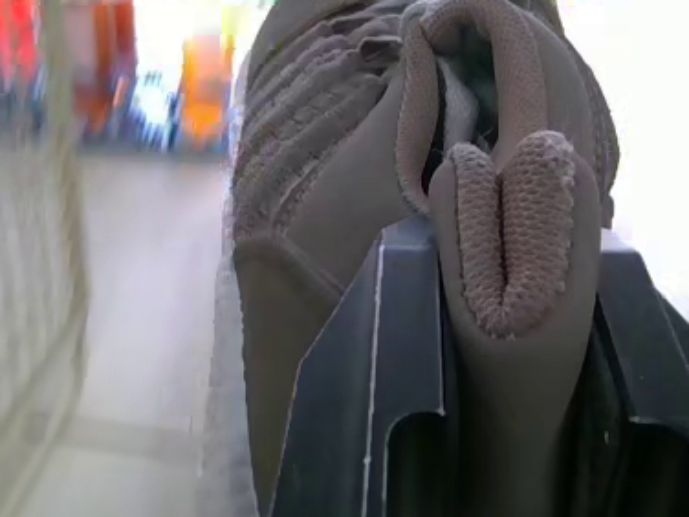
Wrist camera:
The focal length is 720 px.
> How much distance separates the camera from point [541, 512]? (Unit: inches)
About 2.8in
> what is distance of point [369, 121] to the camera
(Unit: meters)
About 0.112m
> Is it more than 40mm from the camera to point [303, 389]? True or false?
True
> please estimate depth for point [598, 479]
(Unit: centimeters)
About 6.5cm
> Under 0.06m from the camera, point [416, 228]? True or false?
False
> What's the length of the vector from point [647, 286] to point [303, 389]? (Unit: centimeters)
About 3.6cm
